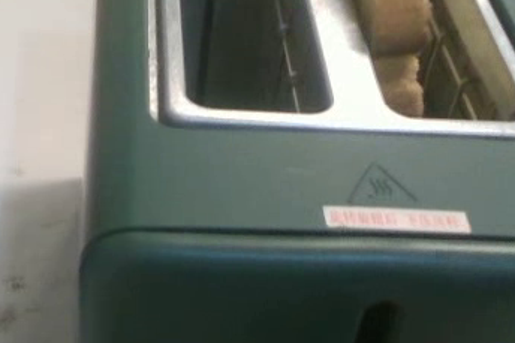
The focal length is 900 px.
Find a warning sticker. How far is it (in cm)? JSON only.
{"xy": [398, 217], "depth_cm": 18.4}
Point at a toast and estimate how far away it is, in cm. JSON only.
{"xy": [395, 6], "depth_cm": 21.9}
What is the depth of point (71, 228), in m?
0.41
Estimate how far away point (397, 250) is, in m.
0.18
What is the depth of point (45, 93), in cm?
47.5
